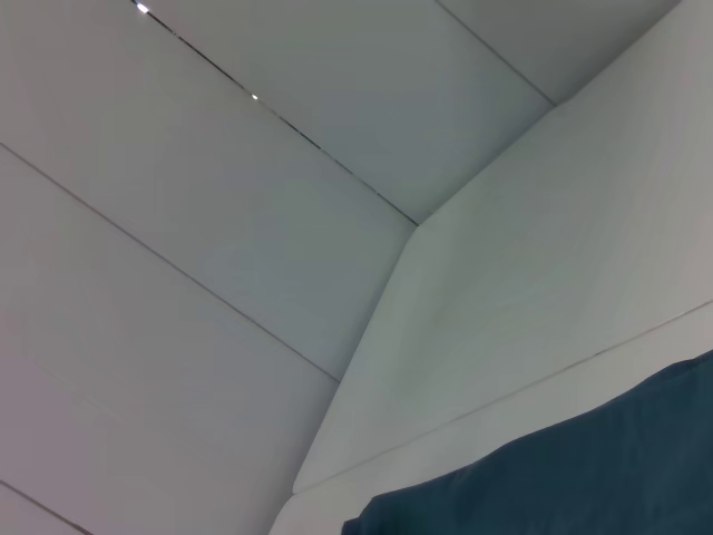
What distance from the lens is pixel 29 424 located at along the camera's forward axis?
2.915 feet

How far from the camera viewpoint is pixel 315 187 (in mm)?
1262

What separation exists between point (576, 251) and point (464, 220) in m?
0.441

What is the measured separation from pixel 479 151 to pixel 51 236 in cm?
69.7

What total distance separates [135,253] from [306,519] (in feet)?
1.589

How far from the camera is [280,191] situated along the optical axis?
1220 millimetres

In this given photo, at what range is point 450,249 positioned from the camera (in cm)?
106.3

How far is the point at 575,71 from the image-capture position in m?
1.011

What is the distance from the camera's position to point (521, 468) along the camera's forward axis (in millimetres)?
518

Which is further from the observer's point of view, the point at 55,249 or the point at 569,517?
the point at 55,249

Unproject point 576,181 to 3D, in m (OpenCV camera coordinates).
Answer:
(0.251, -0.105, 0.796)

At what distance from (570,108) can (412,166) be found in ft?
1.060

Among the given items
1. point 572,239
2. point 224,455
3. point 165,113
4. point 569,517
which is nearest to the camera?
point 569,517

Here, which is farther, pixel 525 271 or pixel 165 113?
pixel 165 113

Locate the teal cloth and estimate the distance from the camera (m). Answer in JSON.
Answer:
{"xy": [580, 467], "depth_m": 0.459}

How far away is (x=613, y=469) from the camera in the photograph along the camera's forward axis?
0.431 m

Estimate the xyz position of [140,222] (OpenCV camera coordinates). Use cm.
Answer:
(-35.2, -7.7, 107.5)

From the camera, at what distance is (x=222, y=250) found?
3.681 feet
